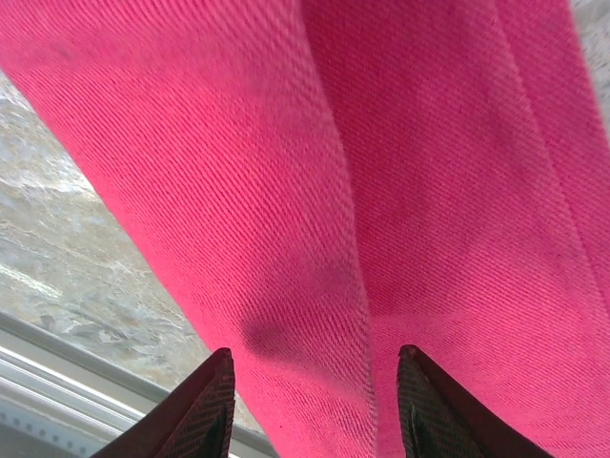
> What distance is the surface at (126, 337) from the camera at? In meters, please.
0.187 meters
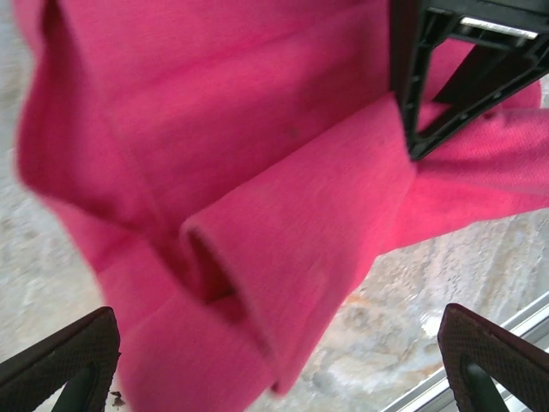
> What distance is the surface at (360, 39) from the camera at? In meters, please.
0.189 meters
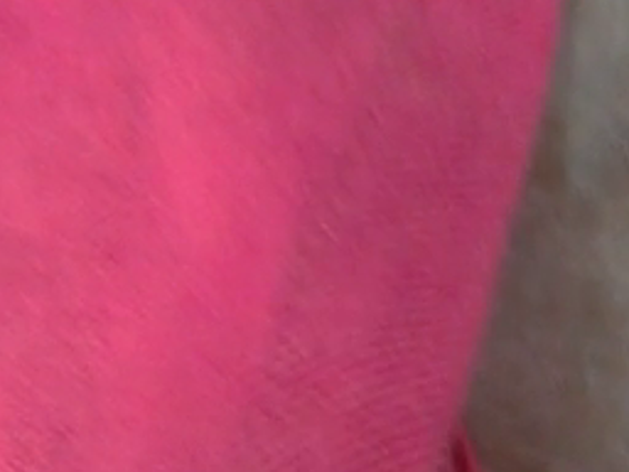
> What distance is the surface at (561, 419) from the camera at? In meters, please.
0.143 meters
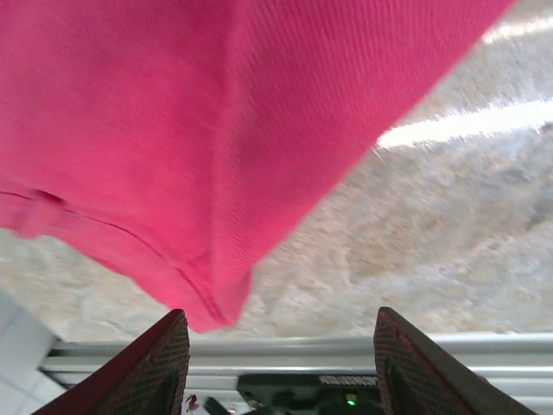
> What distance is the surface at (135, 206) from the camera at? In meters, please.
0.164 meters
